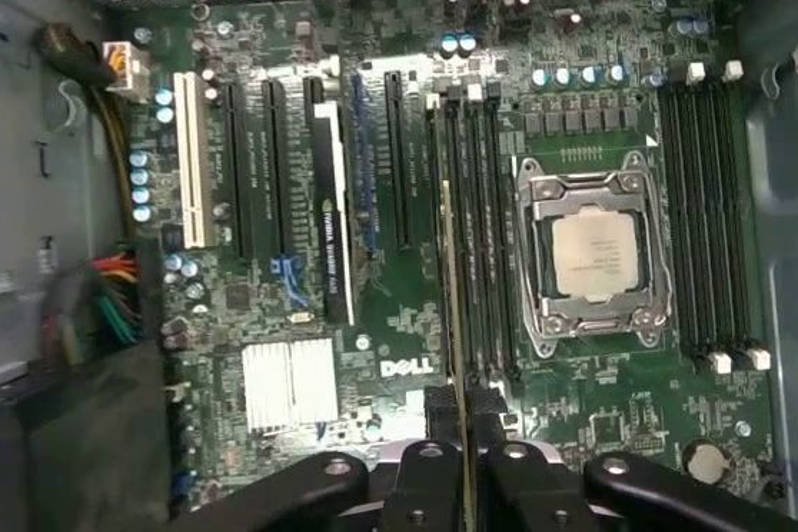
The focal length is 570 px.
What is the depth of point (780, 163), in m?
0.285
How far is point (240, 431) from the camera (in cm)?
28.4
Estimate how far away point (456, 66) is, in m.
0.296
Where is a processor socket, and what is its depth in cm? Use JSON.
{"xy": [592, 266], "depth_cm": 28.8}
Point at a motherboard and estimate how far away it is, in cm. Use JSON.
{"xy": [465, 180], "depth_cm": 29.2}
